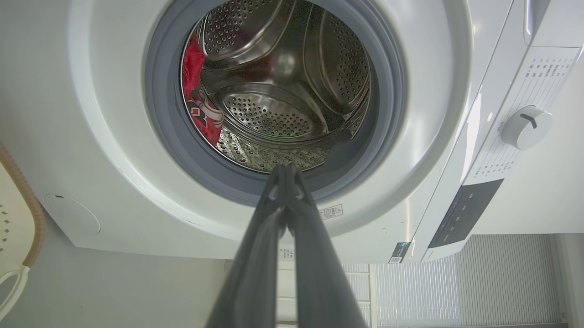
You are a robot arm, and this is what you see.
Can you see whether the spot at pixel (424, 107) or the spot at pixel (87, 218) is farther from the camera?
The spot at pixel (87, 218) sits farther back.
i need the depth for the spot at pixel (424, 21)
I need it in centimeters.
It's 24.0 centimetres away.
Estimate how far from the lens the dial @ (526, 126) is. I need it in centimeters.
That's 27.1 centimetres.
Depth reading at the spot at pixel (213, 273)? I need it in centimeters.
About 133.1 centimetres.
Could you work out the distance between the dial @ (526, 126) and the spot at pixel (424, 107)? I need it in centimeters.
Somewhere around 12.8 centimetres.
Given the spot at pixel (415, 191) and the spot at pixel (143, 74), return the one farther from the camera.
That would be the spot at pixel (415, 191).
How far away from the viewer does the spot at pixel (94, 117) sit? I need it in centimeters.
30.8 centimetres from the camera.
What's the 3D distance the spot at pixel (94, 117) to the spot at pixel (87, 218)? I need it in centimeters.
Roughly 23.4 centimetres.
